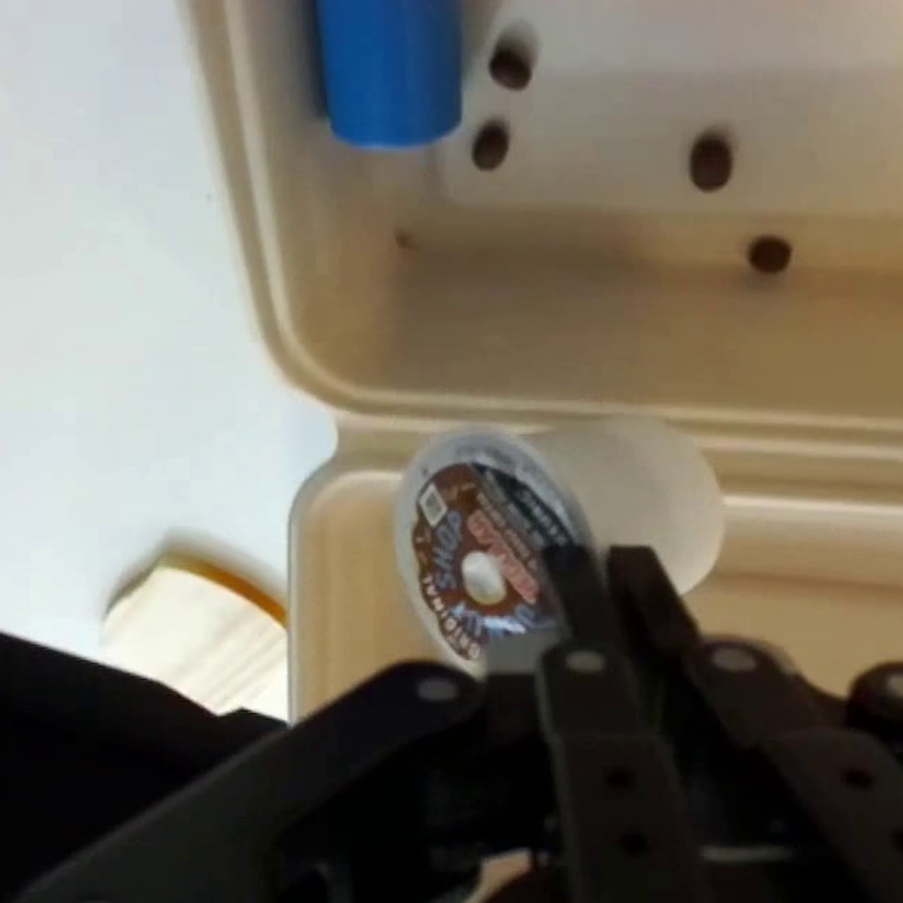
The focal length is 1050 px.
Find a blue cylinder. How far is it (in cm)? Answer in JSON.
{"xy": [417, 73], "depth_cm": 22.0}
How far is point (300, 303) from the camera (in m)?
0.248
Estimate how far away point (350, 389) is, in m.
0.253
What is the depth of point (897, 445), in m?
0.234
